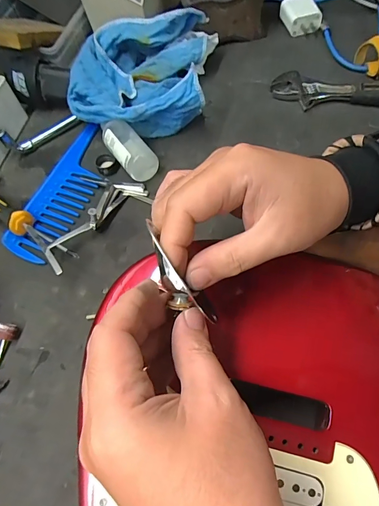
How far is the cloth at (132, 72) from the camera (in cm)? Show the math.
Opposite edges: (70, 70), (204, 70)
True size ~ 15.6 cm
Size in the image = 204 - 70 = 134 px
Focal length ~ 340 px
Distance from the camera = focal length * true size / size in the image = 340 * 15.6 / 134 = 39.6 cm
